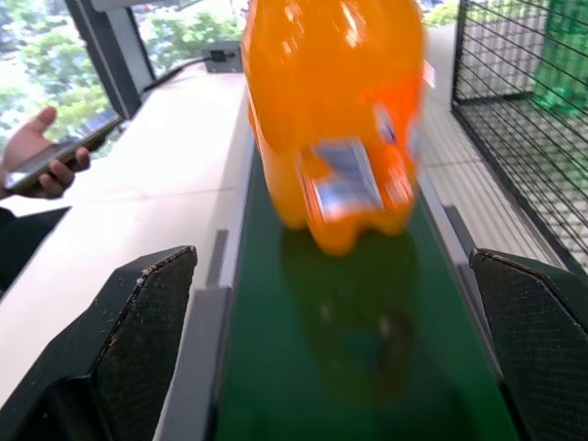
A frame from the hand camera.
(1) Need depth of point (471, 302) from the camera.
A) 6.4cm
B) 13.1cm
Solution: B
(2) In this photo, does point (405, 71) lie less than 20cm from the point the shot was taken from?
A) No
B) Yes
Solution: B
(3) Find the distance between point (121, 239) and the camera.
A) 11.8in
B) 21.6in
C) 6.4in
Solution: A
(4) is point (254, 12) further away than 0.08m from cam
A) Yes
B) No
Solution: A
